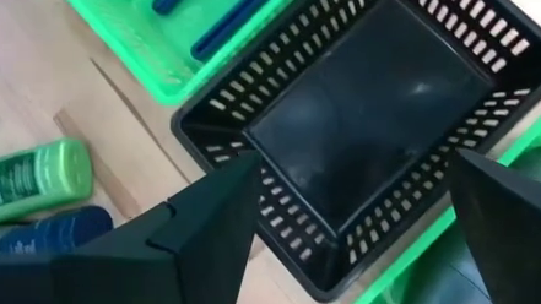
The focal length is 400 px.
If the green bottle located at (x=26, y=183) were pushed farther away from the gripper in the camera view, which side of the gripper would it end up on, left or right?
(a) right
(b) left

(b) left

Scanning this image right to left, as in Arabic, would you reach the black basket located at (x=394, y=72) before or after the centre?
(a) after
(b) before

(b) before

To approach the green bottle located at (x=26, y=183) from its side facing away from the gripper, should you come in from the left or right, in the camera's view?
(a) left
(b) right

(a) left

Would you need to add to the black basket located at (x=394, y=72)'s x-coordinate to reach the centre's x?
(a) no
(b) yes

(a) no

